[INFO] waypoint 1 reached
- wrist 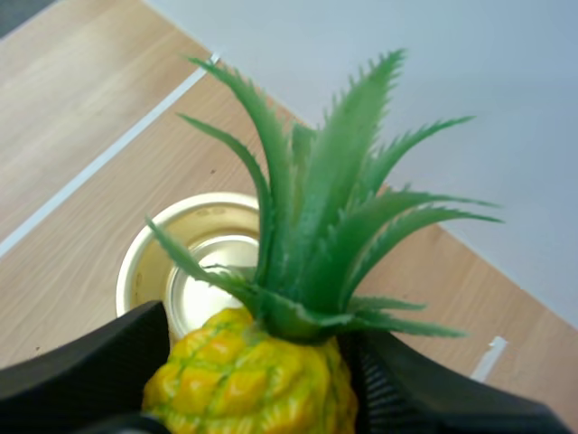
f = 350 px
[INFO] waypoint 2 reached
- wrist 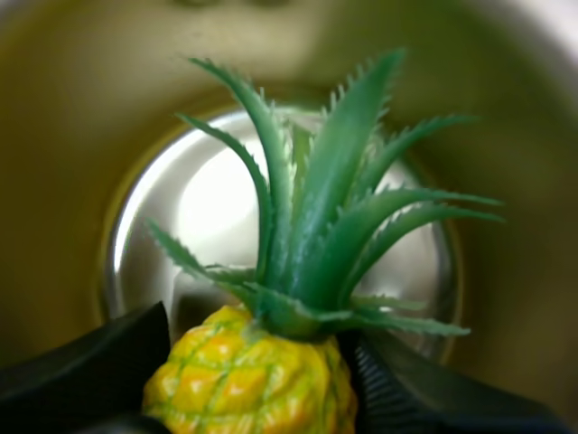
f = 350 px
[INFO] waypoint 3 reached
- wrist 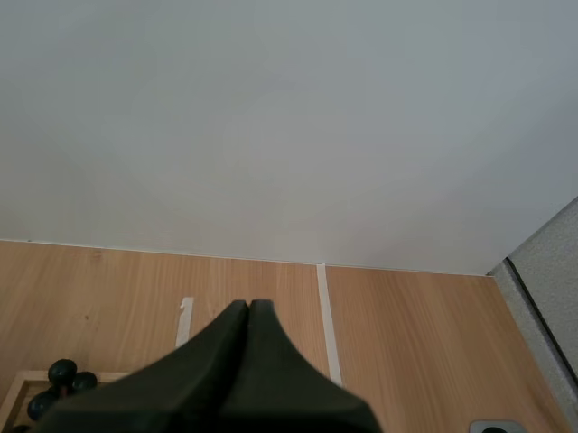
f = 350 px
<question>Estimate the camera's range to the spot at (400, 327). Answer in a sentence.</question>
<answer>From where the picture was taken, the spot at (400, 327) is about 17.2 inches away.</answer>
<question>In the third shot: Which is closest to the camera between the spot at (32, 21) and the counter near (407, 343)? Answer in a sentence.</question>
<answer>Measured from the camera, the closer of the spot at (32, 21) and the counter near (407, 343) is the spot at (32, 21).</answer>
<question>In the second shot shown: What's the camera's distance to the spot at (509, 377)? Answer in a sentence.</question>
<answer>The distance from the camera to the spot at (509, 377) is 5.0 inches.</answer>
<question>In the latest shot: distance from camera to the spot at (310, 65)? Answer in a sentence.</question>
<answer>From where the picture was taken, the spot at (310, 65) is about 10.4 inches away.</answer>
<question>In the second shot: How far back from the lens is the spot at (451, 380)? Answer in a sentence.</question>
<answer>Looking through the camera, the spot at (451, 380) is about 2.7 inches away.</answer>
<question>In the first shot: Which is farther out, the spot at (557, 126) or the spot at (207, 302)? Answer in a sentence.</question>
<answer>Of the spot at (557, 126) and the spot at (207, 302), the one farther from the camera is the spot at (207, 302).</answer>
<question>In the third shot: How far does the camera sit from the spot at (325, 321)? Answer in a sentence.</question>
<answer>Along the camera's viewing axis, the spot at (325, 321) is 16.5 inches out.</answer>
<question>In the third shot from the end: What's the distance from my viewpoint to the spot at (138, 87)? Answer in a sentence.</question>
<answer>Looking through the camera, the spot at (138, 87) is about 16.9 inches away.</answer>
